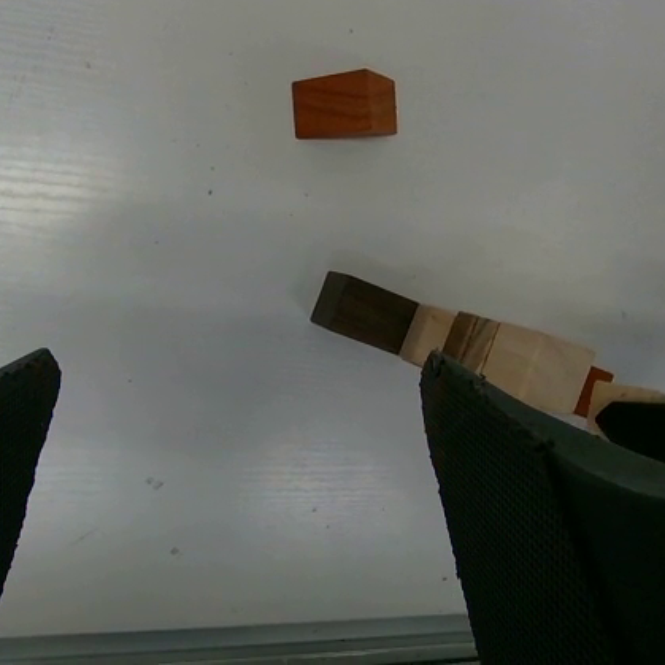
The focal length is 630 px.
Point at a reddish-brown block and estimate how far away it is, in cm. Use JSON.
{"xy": [346, 105], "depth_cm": 31.1}
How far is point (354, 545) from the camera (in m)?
0.361
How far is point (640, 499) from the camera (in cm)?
6.4
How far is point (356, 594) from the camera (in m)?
0.365
